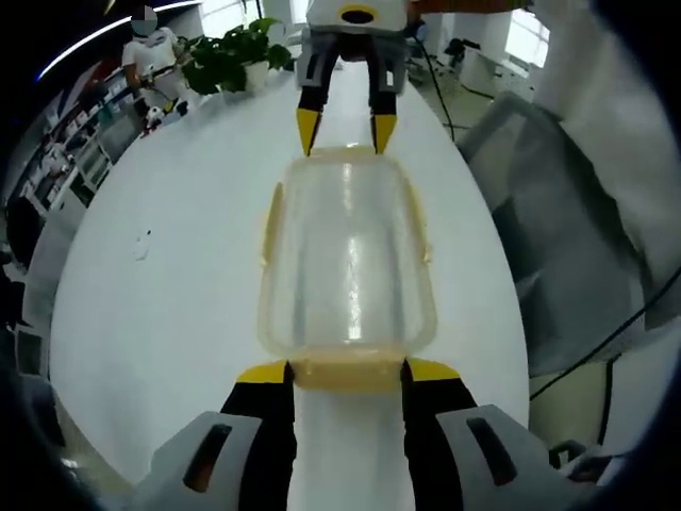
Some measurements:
Input: For this image, determine the depth of the spot at pixel 215,297. [cm] Use a full sentence.
Output: Measured from the camera, the spot at pixel 215,297 is 24.4 centimeters away.
Input: depth of the spot at pixel 462,311
[cm] Use a full sentence.
Output: The distance from the camera to the spot at pixel 462,311 is 23.1 centimeters.
Input: What's the range from the camera to the spot at pixel 171,166? [cm] Use a full sentence.
Output: Looking through the camera, the spot at pixel 171,166 is about 39.2 centimeters away.
Input: What's the as-the-crow-flies distance from the spot at pixel 462,311 to the spot at pixel 171,166? [cm] Use a full sentence.
Output: The 3D distance between the spot at pixel 462,311 and the spot at pixel 171,166 comes to 64.2 centimeters.
Input: Calculate the distance from the spot at pixel 337,254 to the spot at pixel 397,253. [cm] Use a full sentence.
Output: The direct distance between the spot at pixel 337,254 and the spot at pixel 397,253 works out to 5.6 centimeters.
